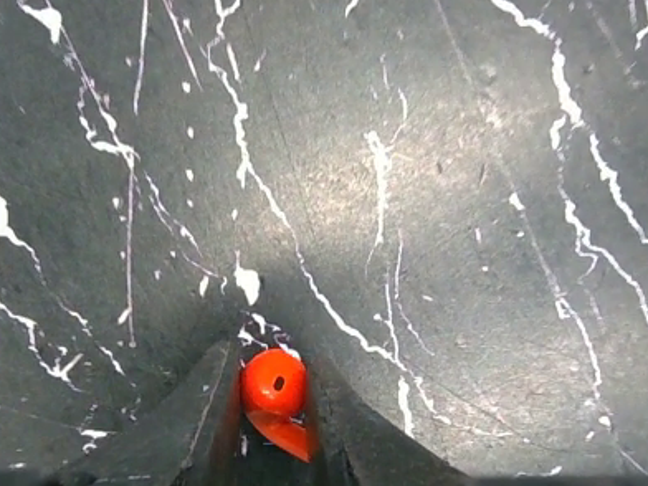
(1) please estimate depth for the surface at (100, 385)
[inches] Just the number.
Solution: 6.2
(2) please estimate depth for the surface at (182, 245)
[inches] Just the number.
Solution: 6.3
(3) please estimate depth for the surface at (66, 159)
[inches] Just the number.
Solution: 6.3
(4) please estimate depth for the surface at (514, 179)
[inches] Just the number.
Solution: 6.5
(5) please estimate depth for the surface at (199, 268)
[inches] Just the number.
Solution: 6.3
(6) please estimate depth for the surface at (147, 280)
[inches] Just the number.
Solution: 6.3
